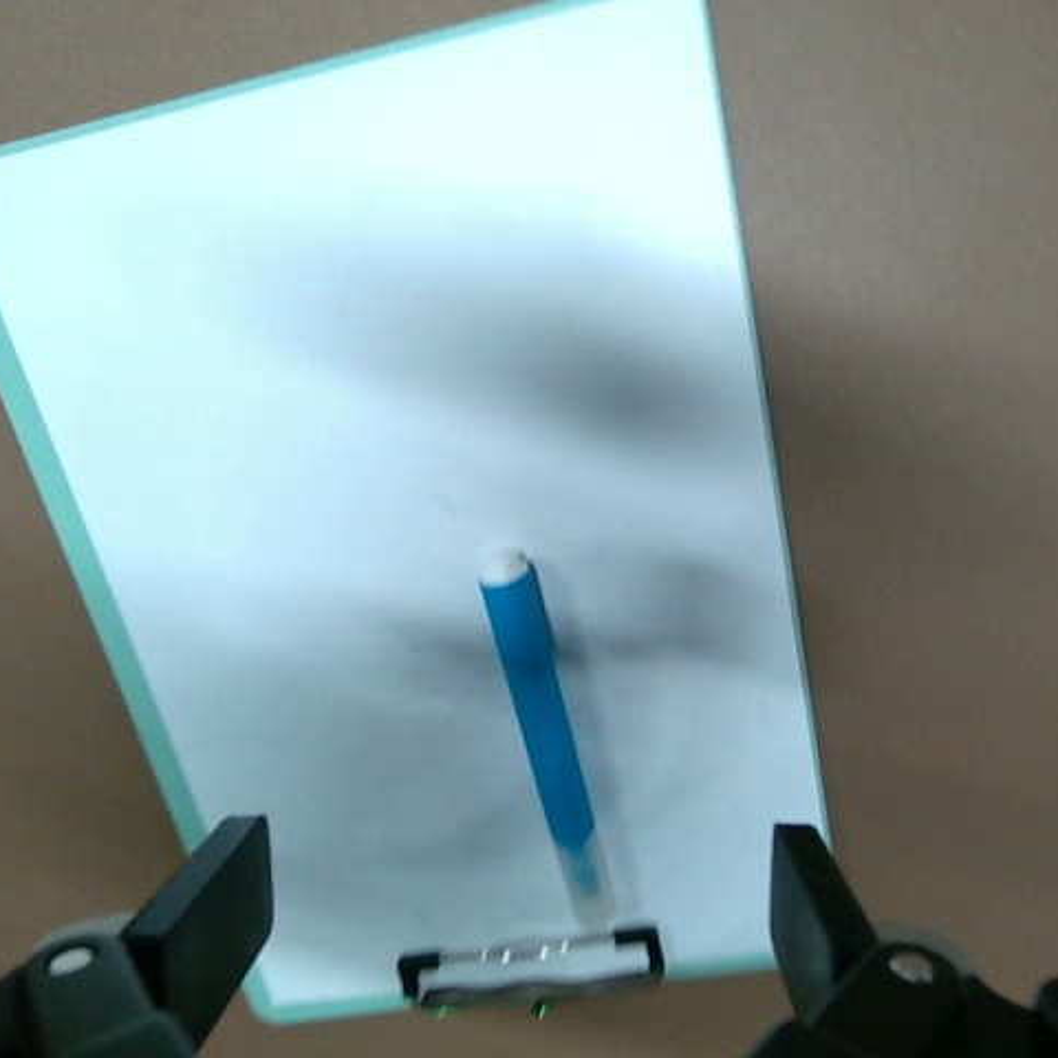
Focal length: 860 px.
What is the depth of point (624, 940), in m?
0.297
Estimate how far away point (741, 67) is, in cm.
21.8
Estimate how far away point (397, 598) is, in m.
0.266
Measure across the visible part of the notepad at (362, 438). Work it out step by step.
True size ≈ 28.4 cm
Endpoints: (307, 67), (439, 946)
Apparent size = √((439 - 307)² + (946 - 67)²) = 889 px
